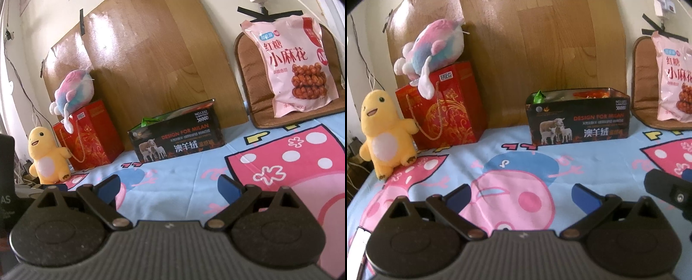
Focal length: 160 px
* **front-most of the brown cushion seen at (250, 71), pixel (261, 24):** Pixel (261, 24)
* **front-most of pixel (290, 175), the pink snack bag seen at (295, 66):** Pixel (290, 175)
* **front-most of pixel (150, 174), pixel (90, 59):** Pixel (150, 174)
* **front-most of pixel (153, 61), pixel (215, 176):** Pixel (215, 176)
